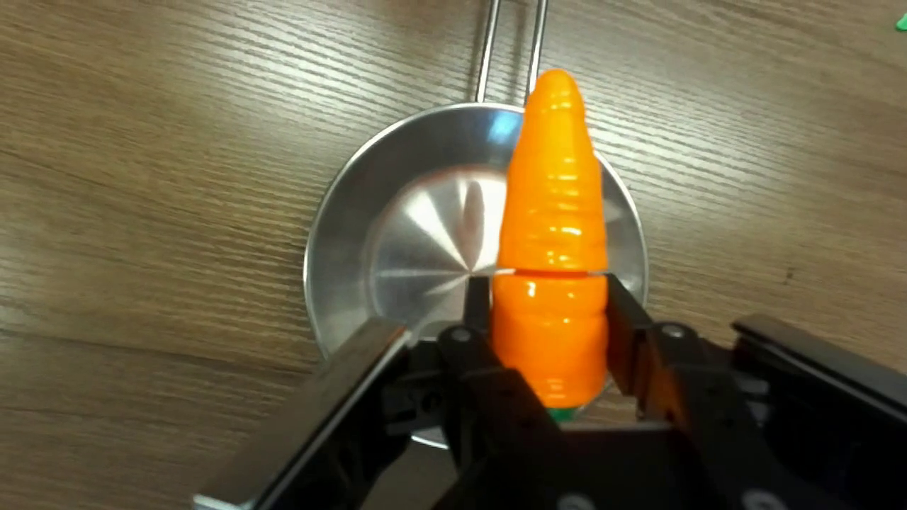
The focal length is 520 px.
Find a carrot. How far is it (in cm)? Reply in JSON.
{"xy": [553, 219], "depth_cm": 14.3}
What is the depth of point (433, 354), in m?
0.121
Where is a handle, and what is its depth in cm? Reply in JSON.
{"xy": [536, 49], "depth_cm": 23.6}
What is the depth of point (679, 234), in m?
0.246
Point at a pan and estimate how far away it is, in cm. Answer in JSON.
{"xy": [418, 263], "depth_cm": 23.2}
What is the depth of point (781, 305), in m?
0.251
